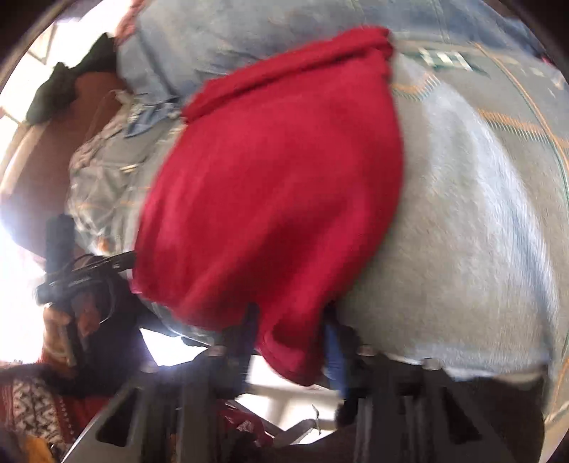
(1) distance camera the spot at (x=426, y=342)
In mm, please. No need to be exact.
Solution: 89
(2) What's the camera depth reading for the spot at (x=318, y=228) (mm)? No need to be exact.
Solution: 124
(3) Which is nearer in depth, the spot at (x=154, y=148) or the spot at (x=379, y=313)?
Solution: spot at (x=379, y=313)
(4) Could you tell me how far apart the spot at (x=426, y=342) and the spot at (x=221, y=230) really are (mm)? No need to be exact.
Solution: 158
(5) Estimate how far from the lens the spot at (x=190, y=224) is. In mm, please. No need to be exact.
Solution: 188
